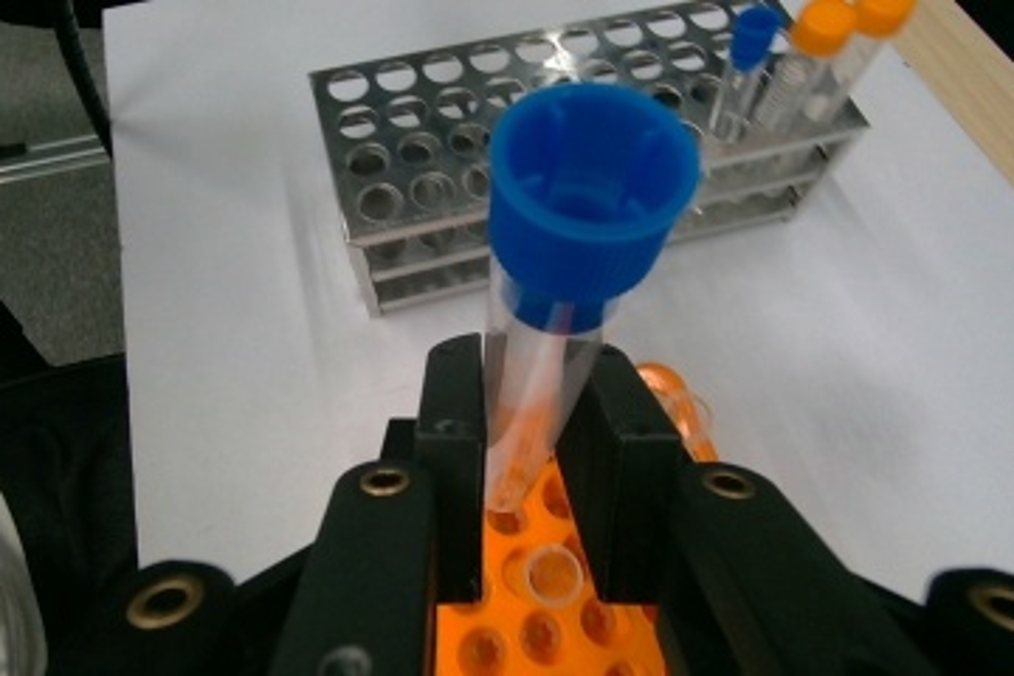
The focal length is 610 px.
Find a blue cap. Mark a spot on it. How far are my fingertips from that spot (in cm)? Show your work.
Where the fingertips would meet: pixel (507, 373), depth: about 11.2 cm
Blue cap: pixel (592, 147), depth: about 5.4 cm
Ahead = object depth - fingertip depth = 5.4 - 11.2 = -5.8 cm
Right of the fingertips: about 0.3 cm
Down from the fingertips: about -2.3 cm
Straight-line distance = sqrt(ahead^2 + right^2 + down^2) = sqrt((-5.8)^2 + 0.3^2 + (-2.3)^2) = 6.2 cm
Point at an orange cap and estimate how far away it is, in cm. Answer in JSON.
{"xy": [809, 35], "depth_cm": 23.2}
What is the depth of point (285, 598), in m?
0.065
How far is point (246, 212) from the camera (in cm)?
35.0
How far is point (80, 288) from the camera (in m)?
1.095
